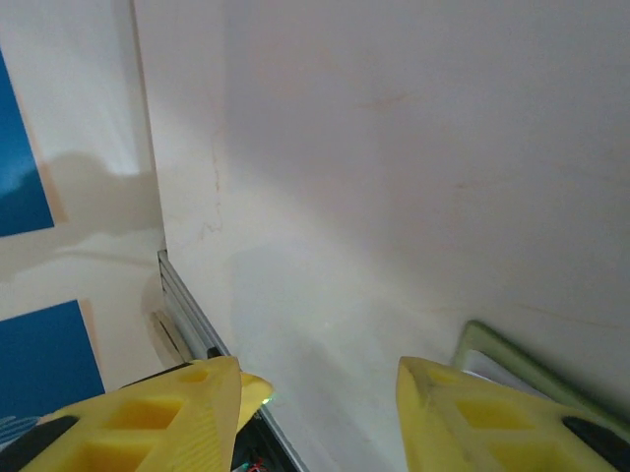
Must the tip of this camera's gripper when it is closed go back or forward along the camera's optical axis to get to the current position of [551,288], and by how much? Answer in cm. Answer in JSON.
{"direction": "forward", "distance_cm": 2.6}

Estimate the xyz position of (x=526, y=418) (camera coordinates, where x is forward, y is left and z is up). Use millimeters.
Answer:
(65, -36, -31)

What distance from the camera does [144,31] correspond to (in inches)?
15.90

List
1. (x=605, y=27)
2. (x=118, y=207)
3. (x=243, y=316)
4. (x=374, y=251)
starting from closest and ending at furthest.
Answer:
(x=605, y=27)
(x=374, y=251)
(x=243, y=316)
(x=118, y=207)

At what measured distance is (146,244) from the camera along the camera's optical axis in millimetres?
599

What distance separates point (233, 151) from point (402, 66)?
17.3 centimetres

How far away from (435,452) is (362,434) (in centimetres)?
18.9

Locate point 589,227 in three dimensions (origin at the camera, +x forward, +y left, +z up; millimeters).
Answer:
(107, -77, 2)

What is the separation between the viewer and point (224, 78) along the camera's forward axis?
273 mm

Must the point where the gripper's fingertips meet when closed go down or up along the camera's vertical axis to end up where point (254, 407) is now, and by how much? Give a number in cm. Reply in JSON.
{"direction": "down", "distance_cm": 5.1}

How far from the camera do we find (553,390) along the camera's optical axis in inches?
4.83

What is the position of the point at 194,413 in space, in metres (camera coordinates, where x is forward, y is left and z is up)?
(0.065, 0.020, -0.030)

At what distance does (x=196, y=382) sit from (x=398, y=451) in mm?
172

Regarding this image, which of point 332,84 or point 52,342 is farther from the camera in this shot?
point 52,342

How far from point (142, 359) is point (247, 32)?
24.82 inches

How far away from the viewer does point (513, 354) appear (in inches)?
5.24

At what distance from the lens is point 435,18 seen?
0.426 ft

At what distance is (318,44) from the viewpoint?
18.3 centimetres

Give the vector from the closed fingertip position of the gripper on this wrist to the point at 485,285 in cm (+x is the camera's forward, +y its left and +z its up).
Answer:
(4.5, -6.1, 1.6)

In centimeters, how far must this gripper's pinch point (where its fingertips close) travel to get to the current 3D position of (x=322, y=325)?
15.1

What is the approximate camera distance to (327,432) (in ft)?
0.903

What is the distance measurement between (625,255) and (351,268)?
0.120m

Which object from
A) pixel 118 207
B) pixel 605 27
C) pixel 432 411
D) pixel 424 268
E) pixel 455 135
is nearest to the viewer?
pixel 432 411

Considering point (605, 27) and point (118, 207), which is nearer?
point (605, 27)

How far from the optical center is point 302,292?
255 mm

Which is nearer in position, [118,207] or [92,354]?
[118,207]

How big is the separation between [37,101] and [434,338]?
1.651 ft
